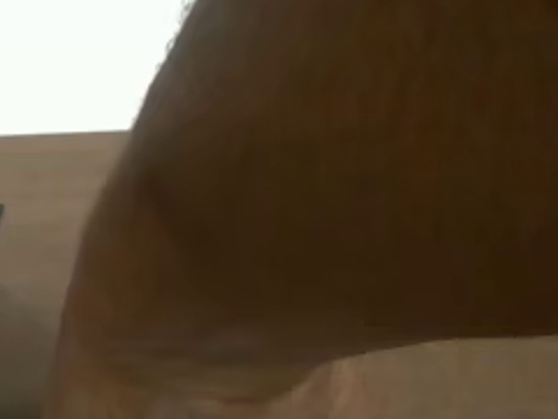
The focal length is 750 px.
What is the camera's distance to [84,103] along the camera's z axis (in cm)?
61.8

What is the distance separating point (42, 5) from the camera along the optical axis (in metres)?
0.573

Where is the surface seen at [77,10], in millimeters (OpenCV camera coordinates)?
(-159, -159, 579)

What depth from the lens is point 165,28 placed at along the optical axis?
59.7 centimetres

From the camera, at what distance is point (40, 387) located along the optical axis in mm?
365

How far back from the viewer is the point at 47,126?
0.623 m

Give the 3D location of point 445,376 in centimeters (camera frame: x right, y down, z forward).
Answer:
(7.8, 8.2, 39.7)

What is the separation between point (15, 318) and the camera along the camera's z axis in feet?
1.343

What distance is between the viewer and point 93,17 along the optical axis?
22.99 inches

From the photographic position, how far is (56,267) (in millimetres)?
452

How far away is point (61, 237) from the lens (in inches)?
18.96
